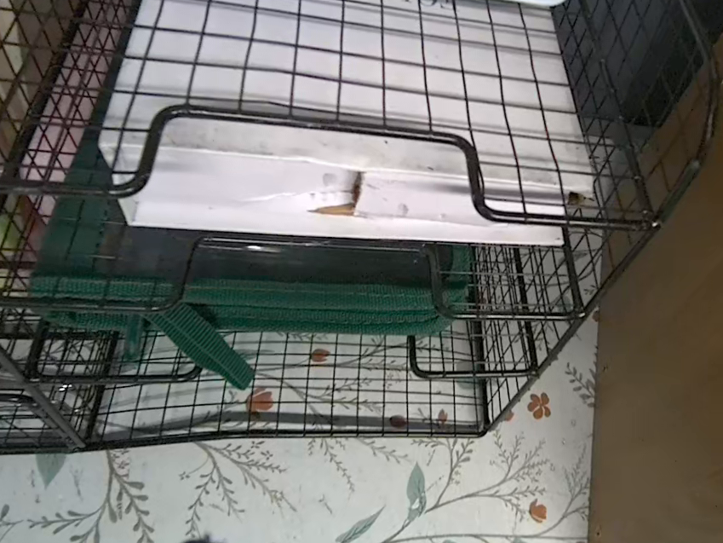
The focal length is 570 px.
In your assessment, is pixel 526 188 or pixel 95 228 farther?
pixel 95 228

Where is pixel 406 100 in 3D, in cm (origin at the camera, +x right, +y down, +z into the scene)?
(1.8, -6.1, 21.6)

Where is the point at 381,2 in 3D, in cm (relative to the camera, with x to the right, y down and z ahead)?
(1.0, -11.0, 24.9)

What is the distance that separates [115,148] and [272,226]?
0.192ft

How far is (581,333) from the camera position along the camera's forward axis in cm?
39.1

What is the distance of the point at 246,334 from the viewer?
379mm

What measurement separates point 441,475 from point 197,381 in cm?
14.8

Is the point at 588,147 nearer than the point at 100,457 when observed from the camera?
Yes

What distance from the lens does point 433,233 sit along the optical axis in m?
0.24

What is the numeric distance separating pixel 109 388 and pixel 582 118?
0.943ft

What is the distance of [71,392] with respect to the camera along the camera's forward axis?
1.152 ft

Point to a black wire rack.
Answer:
[243, 153]

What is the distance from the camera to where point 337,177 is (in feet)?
0.75

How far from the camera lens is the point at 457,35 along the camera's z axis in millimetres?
243

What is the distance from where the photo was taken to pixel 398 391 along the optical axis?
366 mm

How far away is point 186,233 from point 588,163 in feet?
0.52

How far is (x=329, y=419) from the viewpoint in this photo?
1.167 ft

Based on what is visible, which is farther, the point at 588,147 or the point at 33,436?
the point at 33,436
